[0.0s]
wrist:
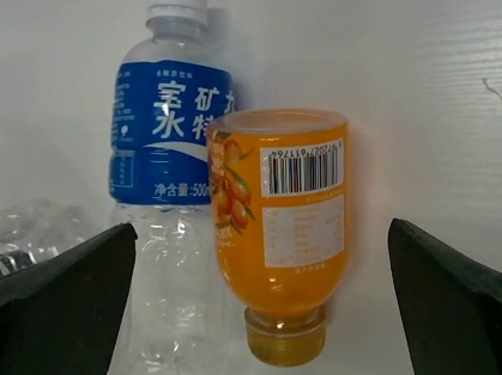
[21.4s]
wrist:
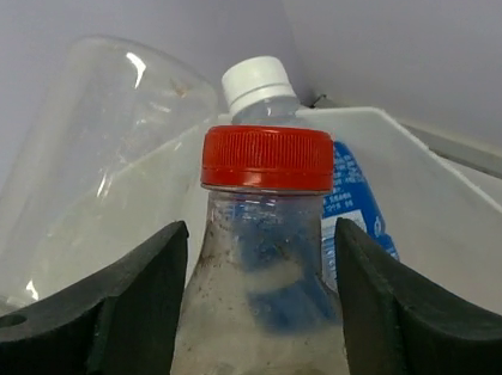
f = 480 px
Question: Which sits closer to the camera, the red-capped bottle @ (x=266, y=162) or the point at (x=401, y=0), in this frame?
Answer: the red-capped bottle @ (x=266, y=162)

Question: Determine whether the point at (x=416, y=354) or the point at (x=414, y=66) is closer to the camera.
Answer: the point at (x=416, y=354)

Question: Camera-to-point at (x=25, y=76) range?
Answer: 0.466m

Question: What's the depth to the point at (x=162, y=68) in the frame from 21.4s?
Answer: 0.548m

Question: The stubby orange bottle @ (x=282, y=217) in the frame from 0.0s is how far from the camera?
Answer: 0.188m

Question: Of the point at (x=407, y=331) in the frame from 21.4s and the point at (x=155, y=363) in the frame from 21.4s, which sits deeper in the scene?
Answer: the point at (x=155, y=363) in the frame from 21.4s

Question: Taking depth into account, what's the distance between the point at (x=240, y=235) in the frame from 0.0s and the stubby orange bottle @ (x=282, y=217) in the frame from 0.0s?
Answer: 0.021m

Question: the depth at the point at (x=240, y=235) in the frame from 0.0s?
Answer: 0.196m

